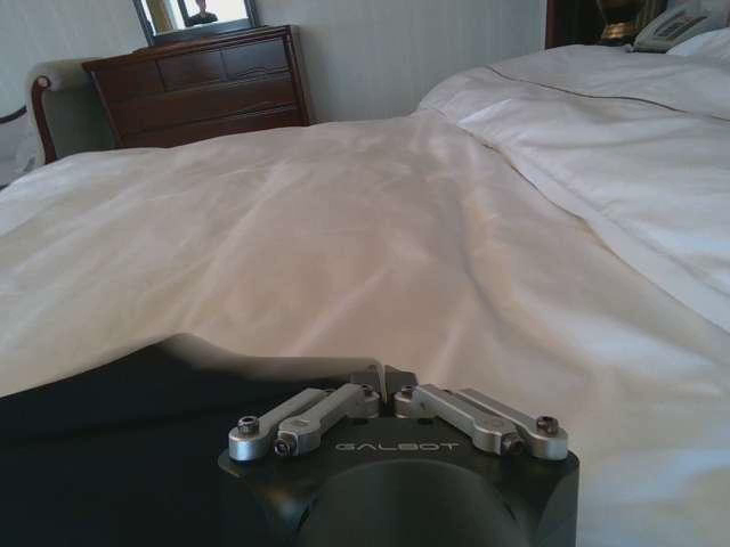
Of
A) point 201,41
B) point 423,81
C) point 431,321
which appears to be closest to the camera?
point 431,321

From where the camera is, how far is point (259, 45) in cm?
242.6

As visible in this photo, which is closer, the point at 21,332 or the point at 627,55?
the point at 21,332

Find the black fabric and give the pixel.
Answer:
(104, 399)

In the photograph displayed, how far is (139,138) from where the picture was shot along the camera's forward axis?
2.630 meters

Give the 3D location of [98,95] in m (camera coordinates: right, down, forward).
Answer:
(-1.576, -1.075, 2.634)

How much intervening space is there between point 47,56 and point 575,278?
140.16 inches

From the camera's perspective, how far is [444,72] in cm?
293.6

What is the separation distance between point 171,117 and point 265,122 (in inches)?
21.44

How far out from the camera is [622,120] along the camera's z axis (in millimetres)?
500

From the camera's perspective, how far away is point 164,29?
8.990 feet

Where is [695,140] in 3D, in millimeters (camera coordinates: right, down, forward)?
(299, -121, 398)

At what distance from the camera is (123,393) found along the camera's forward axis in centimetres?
31.0

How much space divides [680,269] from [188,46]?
106.62 inches

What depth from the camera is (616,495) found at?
212 mm

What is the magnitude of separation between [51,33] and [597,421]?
3619mm

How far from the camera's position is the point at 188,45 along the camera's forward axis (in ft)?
7.919

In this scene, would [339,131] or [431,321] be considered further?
[339,131]
